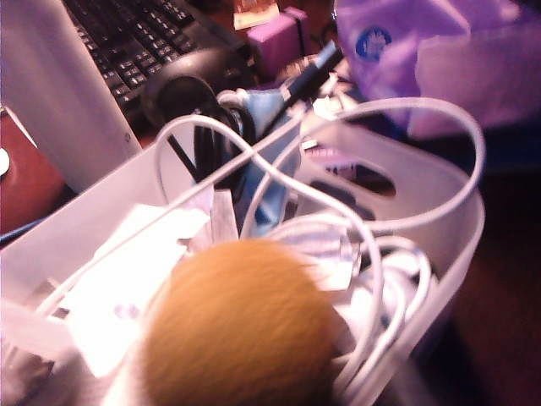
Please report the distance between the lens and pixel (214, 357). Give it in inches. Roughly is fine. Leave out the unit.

3

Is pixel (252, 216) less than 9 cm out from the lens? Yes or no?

No

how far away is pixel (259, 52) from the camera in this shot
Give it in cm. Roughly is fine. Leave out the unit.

36

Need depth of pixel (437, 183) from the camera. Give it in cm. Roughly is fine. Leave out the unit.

17

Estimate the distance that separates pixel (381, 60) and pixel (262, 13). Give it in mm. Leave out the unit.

231

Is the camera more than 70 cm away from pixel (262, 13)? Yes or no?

No

